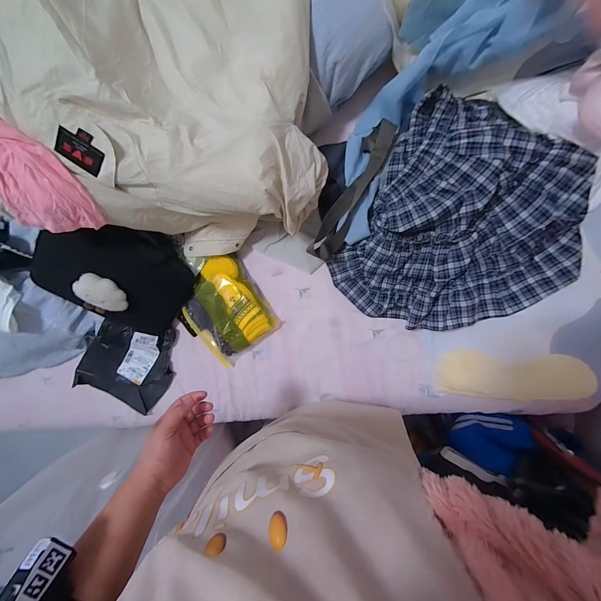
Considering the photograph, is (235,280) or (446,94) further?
(235,280)

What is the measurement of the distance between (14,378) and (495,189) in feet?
4.381

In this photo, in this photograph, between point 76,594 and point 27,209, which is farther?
point 27,209

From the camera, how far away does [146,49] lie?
1.525 ft

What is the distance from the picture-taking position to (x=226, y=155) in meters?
0.469

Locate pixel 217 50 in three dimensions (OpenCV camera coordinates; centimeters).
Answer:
(-14.6, -44.2, 47.8)

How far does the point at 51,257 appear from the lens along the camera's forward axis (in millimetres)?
603

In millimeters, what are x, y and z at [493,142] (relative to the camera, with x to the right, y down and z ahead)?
(332, -271, 465)

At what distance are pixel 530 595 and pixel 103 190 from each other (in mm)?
659

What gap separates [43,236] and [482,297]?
36.49 inches

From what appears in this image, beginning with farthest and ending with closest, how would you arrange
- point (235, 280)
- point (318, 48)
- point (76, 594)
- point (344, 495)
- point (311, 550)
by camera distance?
point (235, 280)
point (318, 48)
point (76, 594)
point (344, 495)
point (311, 550)

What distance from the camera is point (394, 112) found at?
1.888ft

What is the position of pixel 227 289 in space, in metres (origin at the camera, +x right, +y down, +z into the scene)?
(-0.182, -0.027, 0.677)

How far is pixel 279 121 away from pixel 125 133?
254 mm

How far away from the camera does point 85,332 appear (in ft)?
2.331

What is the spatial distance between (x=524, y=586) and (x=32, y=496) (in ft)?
2.671

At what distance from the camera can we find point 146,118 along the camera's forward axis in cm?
45.2

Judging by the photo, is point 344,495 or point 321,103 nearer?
point 344,495

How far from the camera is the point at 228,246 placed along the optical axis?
65.7 centimetres

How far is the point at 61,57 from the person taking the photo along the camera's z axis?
1.283ft

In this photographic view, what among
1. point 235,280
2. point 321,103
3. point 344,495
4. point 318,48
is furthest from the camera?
point 235,280

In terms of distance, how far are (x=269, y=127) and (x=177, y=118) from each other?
0.161 m

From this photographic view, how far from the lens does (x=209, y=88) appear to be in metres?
0.480
